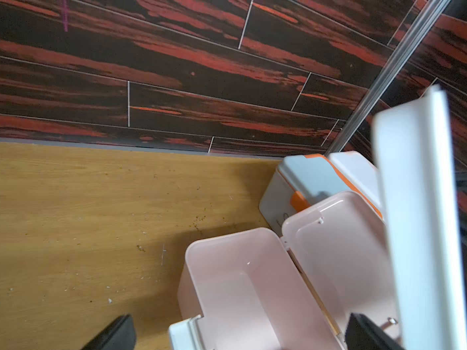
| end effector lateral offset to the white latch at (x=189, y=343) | 5.1 centimeters left |
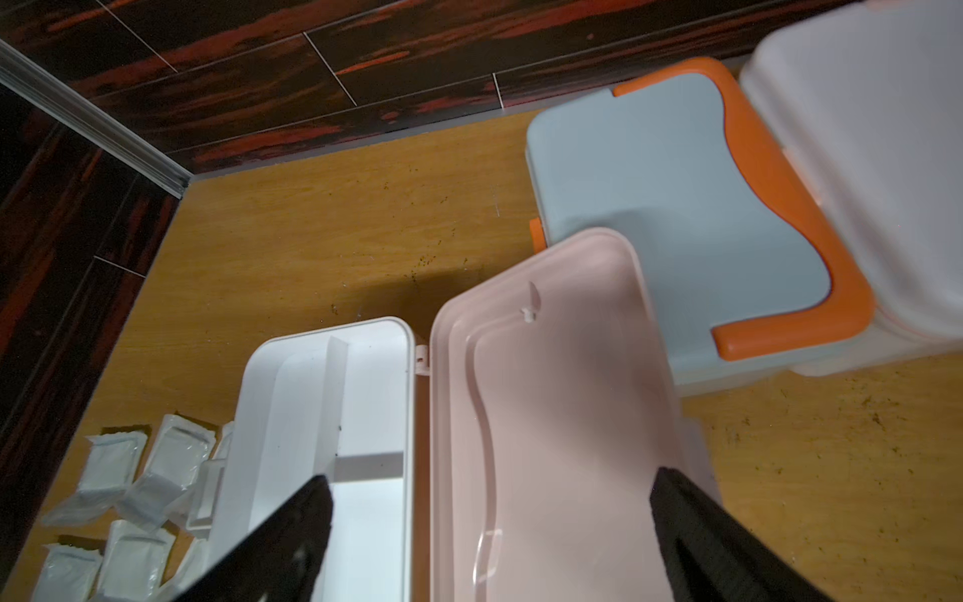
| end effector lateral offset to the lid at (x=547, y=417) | 3.4 centimeters right |
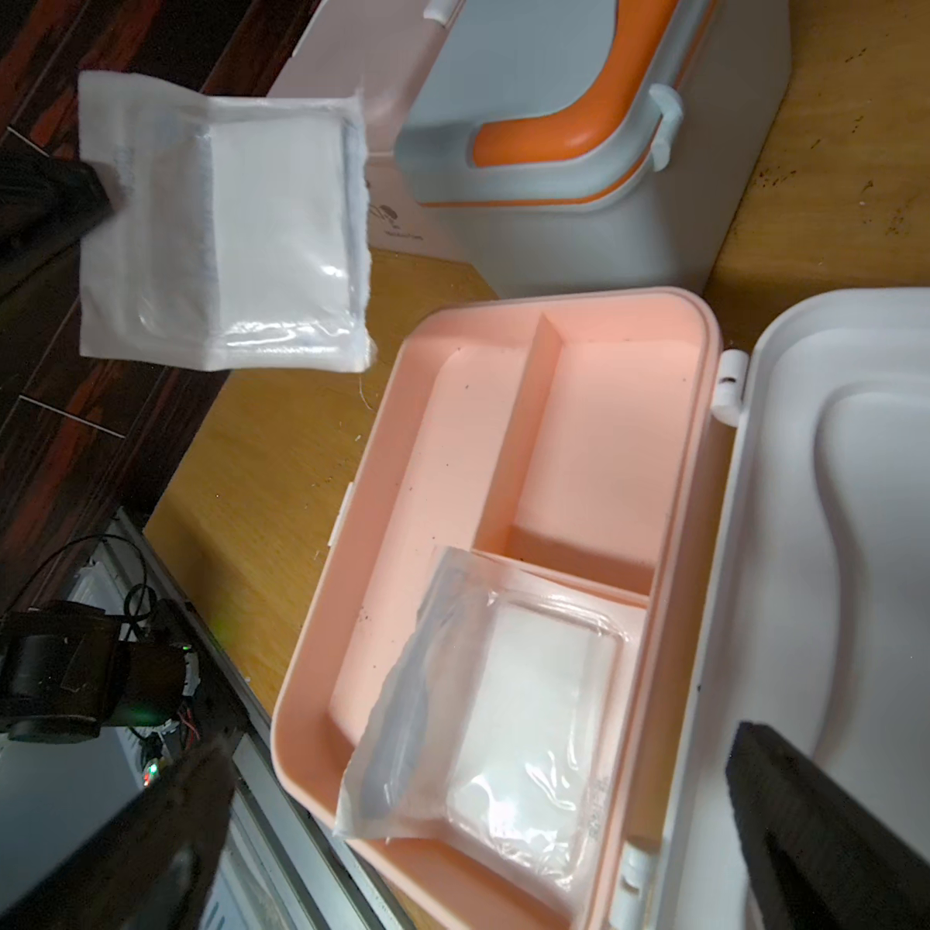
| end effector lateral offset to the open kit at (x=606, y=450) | 5.5 centimeters right |
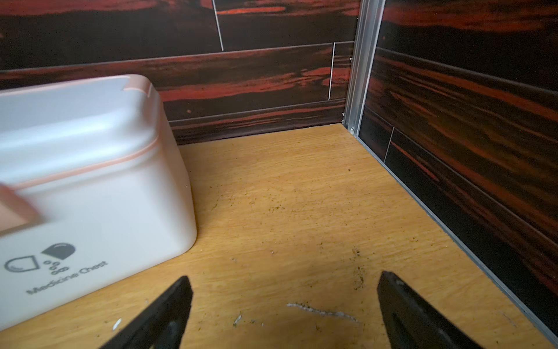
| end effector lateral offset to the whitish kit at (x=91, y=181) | 14.0 centimeters left |
